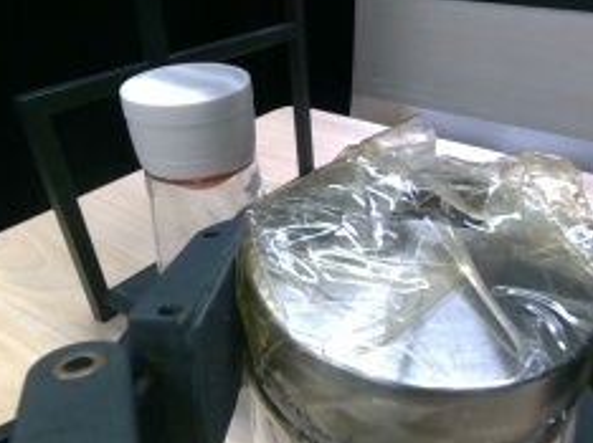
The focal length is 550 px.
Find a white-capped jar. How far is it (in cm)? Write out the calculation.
Location: (186, 102)
Edge pixels: (144, 172), (255, 147)
Span in the image = √((255 − 144)² + (172 − 147)²) = 114 px
Actual span ≈ 4.5 cm
Depth = focal length × actual span ÷ span in the image = 550 × 4.5 ÷ 114 = 21.7 cm
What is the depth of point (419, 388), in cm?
6.4
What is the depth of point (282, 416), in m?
0.077
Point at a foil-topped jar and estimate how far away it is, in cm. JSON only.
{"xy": [427, 297], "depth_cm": 7.5}
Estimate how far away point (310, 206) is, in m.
0.091
